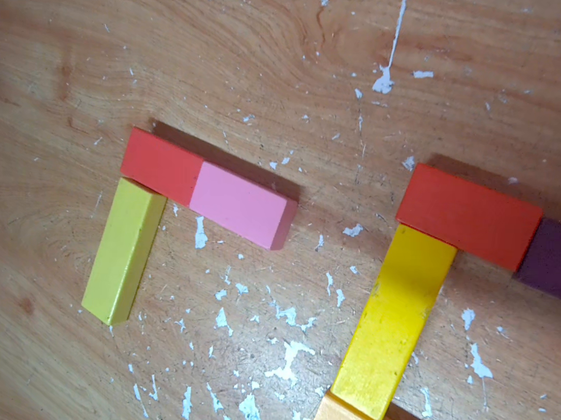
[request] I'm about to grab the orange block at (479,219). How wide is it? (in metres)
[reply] 0.028 m
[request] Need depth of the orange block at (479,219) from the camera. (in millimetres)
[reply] 160 mm
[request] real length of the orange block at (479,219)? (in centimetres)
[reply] 5.9 cm
